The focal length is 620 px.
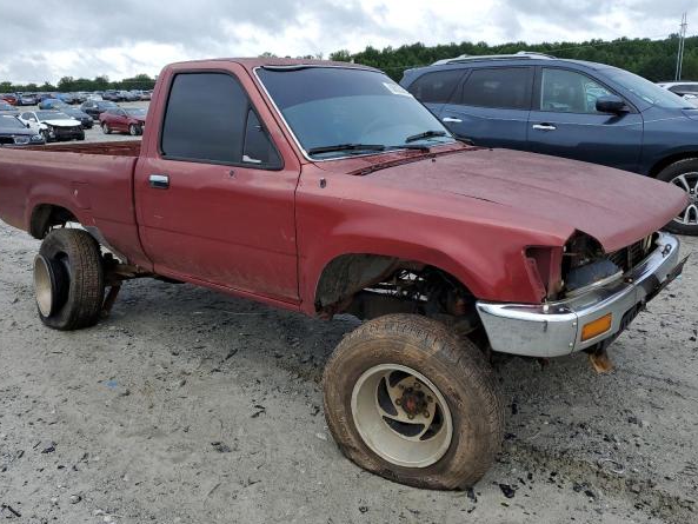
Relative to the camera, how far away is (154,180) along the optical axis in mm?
3667

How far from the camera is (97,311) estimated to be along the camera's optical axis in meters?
4.62

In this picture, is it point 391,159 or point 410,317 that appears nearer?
point 410,317

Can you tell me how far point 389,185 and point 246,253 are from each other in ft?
3.14

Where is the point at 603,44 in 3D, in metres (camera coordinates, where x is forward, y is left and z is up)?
(70.75, -28.80, 24.66)

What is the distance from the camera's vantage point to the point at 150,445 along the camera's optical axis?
3.13 meters

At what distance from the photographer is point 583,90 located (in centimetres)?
691

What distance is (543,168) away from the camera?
10.8ft

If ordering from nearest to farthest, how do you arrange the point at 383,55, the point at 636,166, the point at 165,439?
the point at 165,439, the point at 636,166, the point at 383,55

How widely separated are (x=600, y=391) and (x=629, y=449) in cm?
58

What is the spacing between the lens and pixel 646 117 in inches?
259

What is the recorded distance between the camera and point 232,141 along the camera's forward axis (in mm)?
3386

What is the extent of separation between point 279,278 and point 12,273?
421 cm

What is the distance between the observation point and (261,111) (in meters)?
3.21

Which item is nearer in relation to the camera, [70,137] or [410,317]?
[410,317]

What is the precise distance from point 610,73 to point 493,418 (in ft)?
18.7

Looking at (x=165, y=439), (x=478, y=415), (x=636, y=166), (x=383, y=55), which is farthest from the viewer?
(x=383, y=55)

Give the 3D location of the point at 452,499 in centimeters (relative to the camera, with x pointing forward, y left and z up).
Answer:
(269, -45, -103)

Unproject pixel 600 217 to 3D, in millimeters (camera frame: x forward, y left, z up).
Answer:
(2560, -1033, 183)

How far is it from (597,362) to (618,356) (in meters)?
1.19

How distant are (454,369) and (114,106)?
3869cm

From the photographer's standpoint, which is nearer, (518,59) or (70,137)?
(518,59)

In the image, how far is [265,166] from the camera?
317cm
